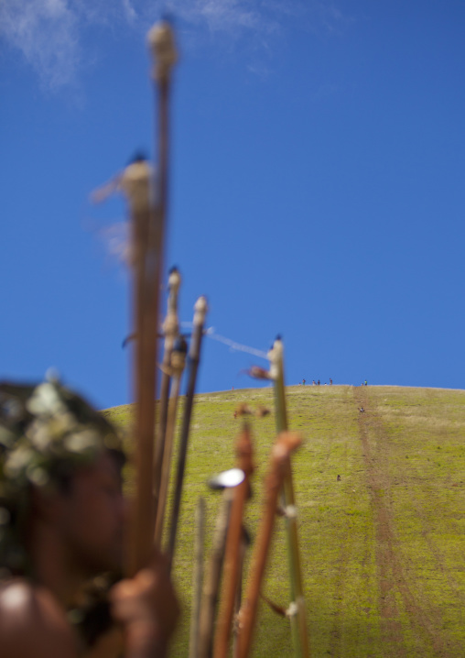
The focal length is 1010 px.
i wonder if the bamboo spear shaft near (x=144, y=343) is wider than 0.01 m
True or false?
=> True.
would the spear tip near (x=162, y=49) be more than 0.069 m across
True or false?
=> False.
